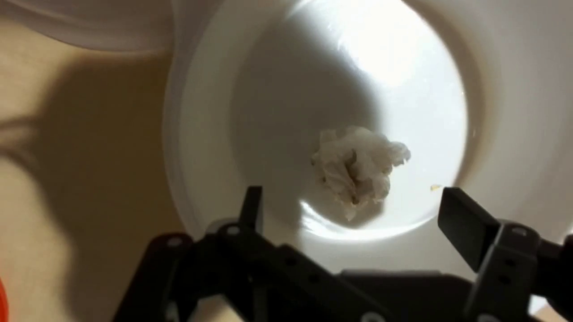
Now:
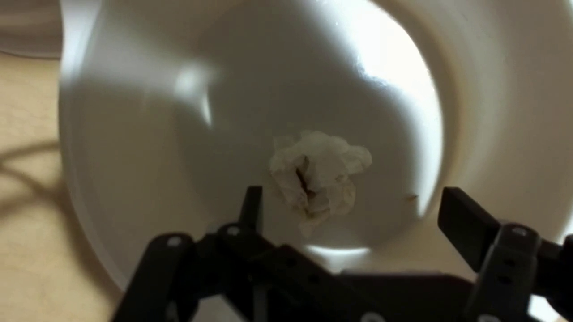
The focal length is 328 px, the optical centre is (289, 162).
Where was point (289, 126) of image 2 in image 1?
[332, 123]
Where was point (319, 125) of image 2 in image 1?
[359, 122]
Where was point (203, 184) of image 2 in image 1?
[252, 174]
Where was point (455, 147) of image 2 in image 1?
[476, 143]
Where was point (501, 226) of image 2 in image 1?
on the gripper
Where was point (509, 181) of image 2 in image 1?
[527, 174]
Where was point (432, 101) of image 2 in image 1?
[458, 102]
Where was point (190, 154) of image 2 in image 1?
[243, 147]
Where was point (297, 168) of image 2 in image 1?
[346, 161]
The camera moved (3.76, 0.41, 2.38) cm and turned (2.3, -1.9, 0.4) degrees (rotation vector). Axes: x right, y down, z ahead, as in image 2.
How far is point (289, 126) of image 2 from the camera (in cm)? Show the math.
In image 1: (332, 123)
Lens distortion: small
With the camera's turn undone = (332, 123) rotated by (-2.3, 1.9, -0.4) degrees = (343, 136)
Parallax in x = 343 - 289 = 54 px
Pixels from centre = 343 - 289 = 54 px
Depth = (focal length * move right - pixels from centre * move ahead) / parallax = (328 * 3.76 - 54 * 2.38) / 54 = (1233.28 - 128.52) / 54 = 1104.76 / 54 = 20.5 cm
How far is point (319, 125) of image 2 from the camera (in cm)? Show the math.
In image 1: (359, 122)
Lens distortion: small
With the camera's turn undone = (359, 122) rotated by (-2.3, 1.9, -0.4) degrees = (370, 135)
Parallax in x = 370 - 319 = 51 px
Pixels from centre = 370 - 289 = 81 px
Depth = (focal length * move right - pixels from centre * move ahead) / parallax = (328 * 3.76 - 81 * 2.38) / 51 = (1233.28 - 192.78) / 51 = 1040.5 / 51 = 20.4 cm
